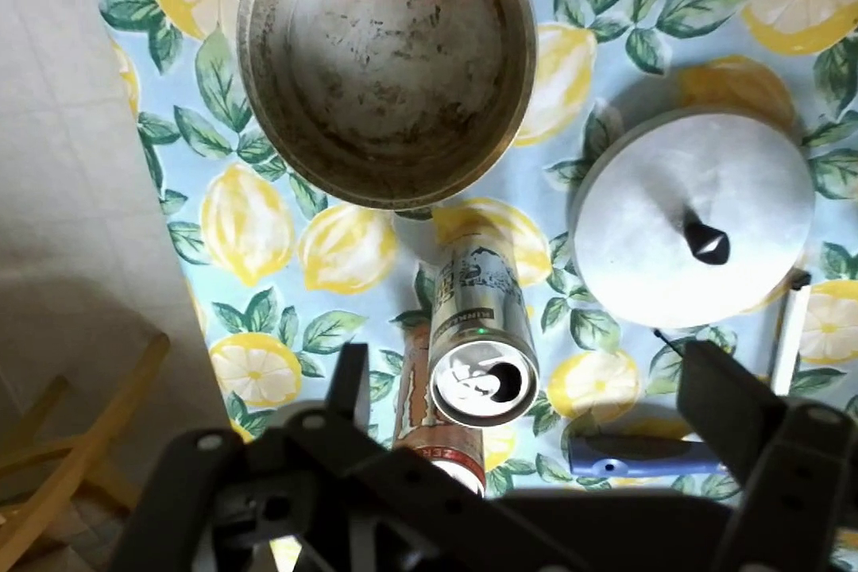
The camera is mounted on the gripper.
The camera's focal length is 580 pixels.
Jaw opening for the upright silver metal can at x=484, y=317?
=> 5.2 cm
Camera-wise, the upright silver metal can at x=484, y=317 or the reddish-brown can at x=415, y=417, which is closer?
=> the upright silver metal can
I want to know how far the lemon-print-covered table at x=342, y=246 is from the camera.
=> 42.7 cm
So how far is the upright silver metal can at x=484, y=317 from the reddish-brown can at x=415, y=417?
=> 9.1 cm
